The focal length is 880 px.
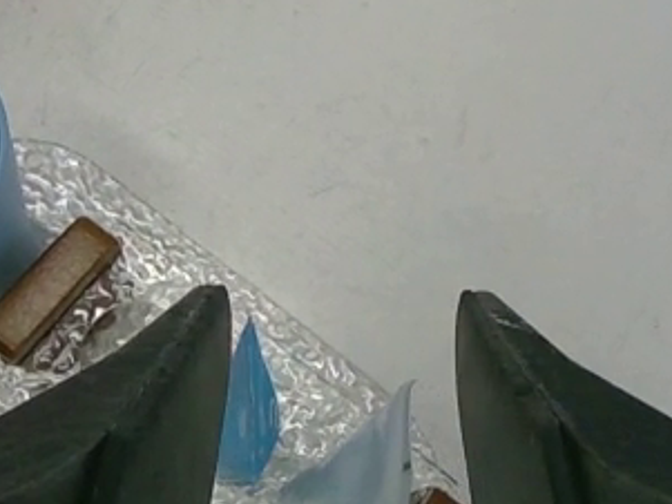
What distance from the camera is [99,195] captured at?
0.425 meters

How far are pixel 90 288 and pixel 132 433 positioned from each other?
10.76 inches

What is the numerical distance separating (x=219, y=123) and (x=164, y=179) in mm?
41

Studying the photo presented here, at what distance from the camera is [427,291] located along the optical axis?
0.436m

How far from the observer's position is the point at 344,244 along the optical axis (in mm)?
437

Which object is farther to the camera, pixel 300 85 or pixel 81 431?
pixel 300 85

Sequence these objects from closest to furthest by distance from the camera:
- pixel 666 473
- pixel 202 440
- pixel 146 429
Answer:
pixel 666 473
pixel 146 429
pixel 202 440

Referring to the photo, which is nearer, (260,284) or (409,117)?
(260,284)

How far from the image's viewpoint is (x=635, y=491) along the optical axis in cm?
6.2

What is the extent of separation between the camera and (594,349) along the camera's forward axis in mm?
438

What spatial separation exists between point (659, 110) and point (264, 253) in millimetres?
235

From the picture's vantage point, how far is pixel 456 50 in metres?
0.475

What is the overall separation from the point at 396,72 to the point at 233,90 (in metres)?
0.088

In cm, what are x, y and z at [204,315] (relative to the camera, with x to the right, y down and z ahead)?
(-1.9, 0.9, 12.8)

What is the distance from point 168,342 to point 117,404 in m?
0.023

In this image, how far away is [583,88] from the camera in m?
0.479

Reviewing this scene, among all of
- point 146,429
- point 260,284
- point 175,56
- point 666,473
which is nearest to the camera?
point 666,473

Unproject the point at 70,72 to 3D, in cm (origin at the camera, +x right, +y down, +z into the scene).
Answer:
(-13.4, -9.1, 44.3)

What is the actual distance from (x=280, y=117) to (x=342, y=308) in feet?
0.343

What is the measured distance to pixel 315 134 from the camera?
0.451m

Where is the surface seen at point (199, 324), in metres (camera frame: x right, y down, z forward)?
(-0.019, 0.010, 0.124)

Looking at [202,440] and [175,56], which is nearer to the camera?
[202,440]

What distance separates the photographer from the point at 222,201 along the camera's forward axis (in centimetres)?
43.5
